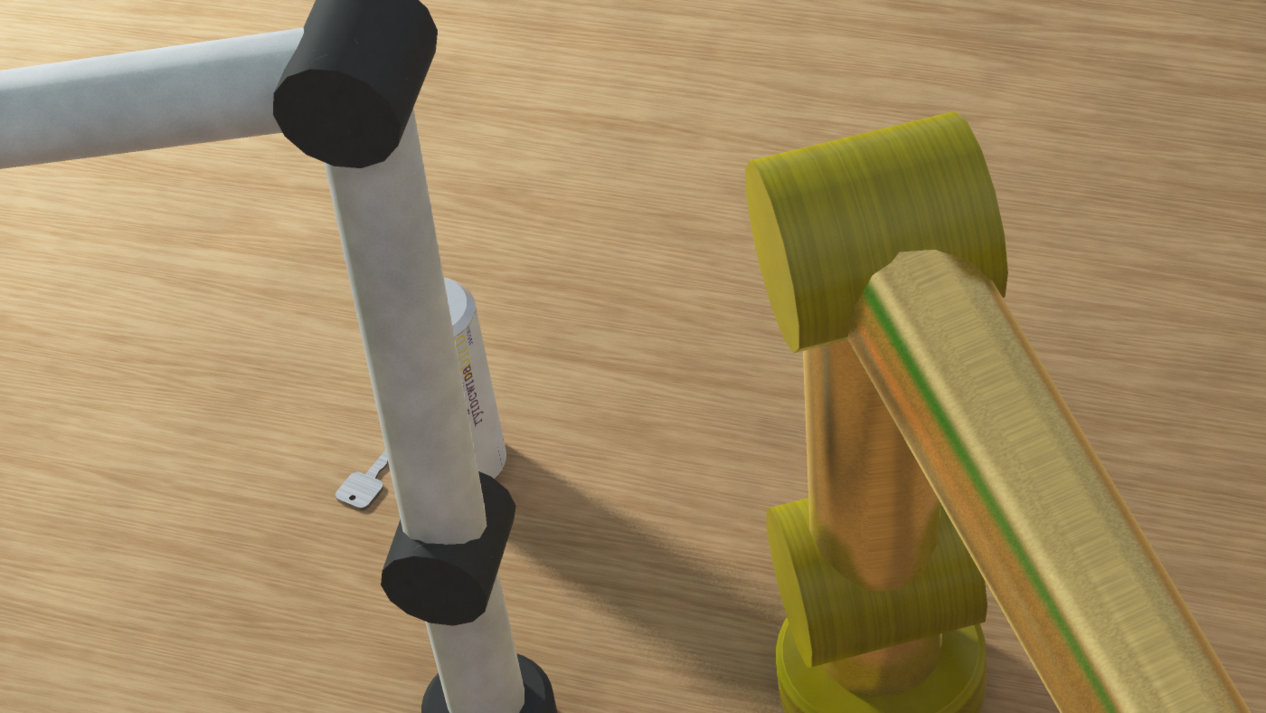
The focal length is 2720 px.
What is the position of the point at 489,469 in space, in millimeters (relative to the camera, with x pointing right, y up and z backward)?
(-83, -65, -1576)

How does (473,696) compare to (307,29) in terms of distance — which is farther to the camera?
(473,696)

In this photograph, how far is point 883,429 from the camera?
1.232 metres

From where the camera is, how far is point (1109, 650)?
106.0cm

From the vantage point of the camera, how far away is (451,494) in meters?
1.289

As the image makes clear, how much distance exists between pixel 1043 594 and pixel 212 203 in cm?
85.2

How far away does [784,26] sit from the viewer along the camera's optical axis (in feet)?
6.044

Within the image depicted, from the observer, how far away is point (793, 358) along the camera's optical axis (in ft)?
5.355

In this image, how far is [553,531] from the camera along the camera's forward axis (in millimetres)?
1559

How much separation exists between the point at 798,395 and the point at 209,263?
40.0cm

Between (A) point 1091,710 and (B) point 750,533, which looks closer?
(A) point 1091,710

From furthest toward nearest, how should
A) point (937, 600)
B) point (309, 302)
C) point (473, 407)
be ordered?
point (309, 302), point (473, 407), point (937, 600)

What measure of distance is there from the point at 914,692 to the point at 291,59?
1.686 feet

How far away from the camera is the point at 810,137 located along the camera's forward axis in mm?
1764

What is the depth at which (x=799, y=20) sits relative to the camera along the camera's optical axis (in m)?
1.845

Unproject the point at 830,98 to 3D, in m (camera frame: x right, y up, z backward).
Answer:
(0.130, 0.170, -1.788)

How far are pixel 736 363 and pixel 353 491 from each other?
24.2 cm

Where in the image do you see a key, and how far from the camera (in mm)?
(363, 486), 1594 mm
